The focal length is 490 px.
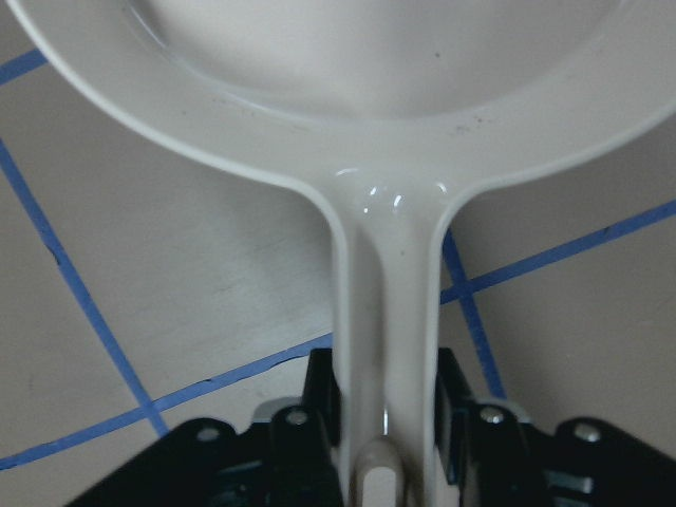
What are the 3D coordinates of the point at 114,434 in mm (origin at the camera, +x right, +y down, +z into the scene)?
(-171, 135, 363)

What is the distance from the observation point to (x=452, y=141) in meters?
0.164

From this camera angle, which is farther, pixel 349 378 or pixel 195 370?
pixel 195 370

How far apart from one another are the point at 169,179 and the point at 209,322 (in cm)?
10.0

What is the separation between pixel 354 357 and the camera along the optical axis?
0.470 feet

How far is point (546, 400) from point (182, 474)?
328 mm

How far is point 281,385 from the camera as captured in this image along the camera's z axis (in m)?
0.353

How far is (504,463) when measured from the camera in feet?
0.298

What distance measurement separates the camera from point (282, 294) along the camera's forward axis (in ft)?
1.093

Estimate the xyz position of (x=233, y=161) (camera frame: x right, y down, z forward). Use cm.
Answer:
(-3.1, -2.5, 13.5)

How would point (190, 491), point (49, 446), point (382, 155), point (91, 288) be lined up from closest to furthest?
point (190, 491)
point (382, 155)
point (91, 288)
point (49, 446)

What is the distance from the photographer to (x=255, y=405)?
358mm

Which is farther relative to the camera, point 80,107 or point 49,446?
point 49,446

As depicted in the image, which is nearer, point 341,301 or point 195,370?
point 341,301

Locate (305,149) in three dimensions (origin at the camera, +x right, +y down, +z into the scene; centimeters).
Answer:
(-1.3, -3.3, 16.0)

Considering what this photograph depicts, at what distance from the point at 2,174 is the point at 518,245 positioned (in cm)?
33.3

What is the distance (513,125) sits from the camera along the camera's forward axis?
162mm

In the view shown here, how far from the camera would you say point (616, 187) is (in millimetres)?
316

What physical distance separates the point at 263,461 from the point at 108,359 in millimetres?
292

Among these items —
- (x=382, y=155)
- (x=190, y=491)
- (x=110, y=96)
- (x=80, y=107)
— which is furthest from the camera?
(x=80, y=107)

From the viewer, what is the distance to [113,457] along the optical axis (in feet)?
1.212

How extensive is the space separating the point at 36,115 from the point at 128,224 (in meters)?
0.083

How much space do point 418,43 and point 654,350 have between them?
296 millimetres
